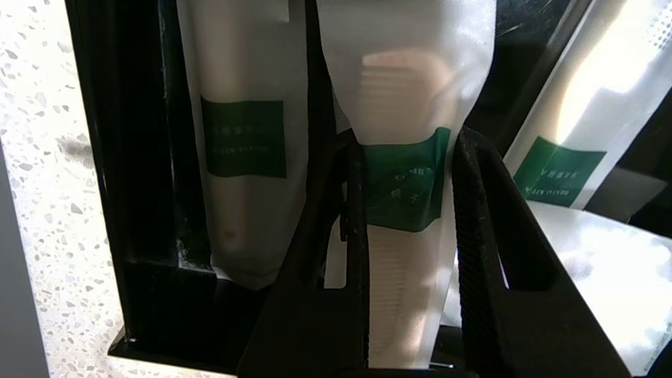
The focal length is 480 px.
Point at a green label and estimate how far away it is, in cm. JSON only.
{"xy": [402, 165], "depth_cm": 12.4}
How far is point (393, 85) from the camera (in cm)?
11.7
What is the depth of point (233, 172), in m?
0.16
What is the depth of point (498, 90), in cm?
15.2
